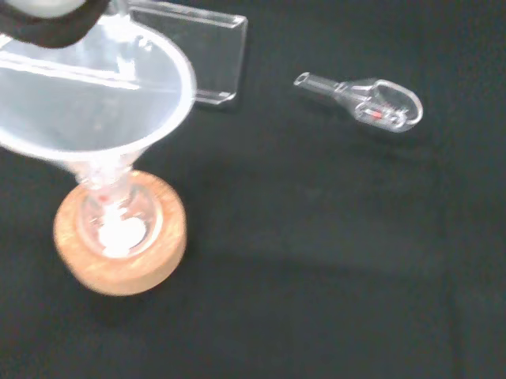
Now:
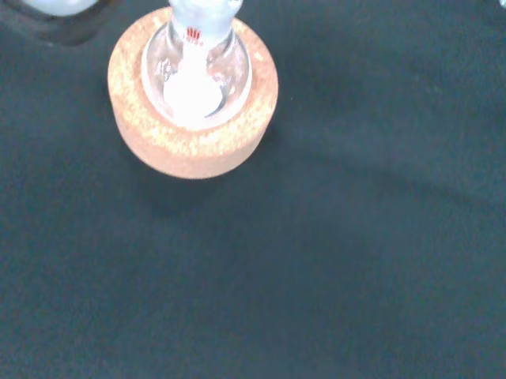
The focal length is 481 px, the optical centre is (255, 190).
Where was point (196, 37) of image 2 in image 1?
[107, 199]
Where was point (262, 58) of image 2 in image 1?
[169, 198]
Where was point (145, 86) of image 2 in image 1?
[83, 236]
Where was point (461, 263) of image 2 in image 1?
[351, 321]
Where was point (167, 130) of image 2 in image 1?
[102, 264]
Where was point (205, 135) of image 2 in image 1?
[132, 261]
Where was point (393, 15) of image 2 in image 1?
[273, 140]
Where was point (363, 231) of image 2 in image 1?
[270, 310]
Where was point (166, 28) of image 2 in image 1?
[90, 195]
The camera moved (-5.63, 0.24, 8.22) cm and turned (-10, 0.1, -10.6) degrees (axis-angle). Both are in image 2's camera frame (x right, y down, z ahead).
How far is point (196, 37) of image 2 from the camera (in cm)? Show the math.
Match in image 1: (107, 199)
Lens distortion: small
Without the rotation = (107, 199) rotated by (10, -0.1, 10.6) degrees = (112, 87)
Disparity in x = 112 − 196 = -84 px
Pixels from centre = 112 − 255 = -143 px
Depth = (focal length × move right − pixels from centre × move ahead) ÷ disparity = (481 × (-5.63) − (-143) × 8.22) ÷ (-84) = (-2708.03 − (-1175.46)) ÷ (-84) = -1532.57 ÷ (-84) = 18.2 cm
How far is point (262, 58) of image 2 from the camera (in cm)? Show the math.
Match in image 1: (169, 198)
Lens distortion: small
Without the rotation = (169, 198) rotated by (10, -0.1, 10.6) degrees = (175, 97)
Disparity in x = 175 − 262 = -87 px
Pixels from centre = 175 − 255 = -80 px
Depth = (focal length × move right − pixels from centre × move ahead) ÷ disparity = (481 × (-5.63) − (-80) × 8.22) ÷ (-87) = (-2708.03 − (-657.6)) ÷ (-87) = -2050.43 ÷ (-87) = 23.6 cm
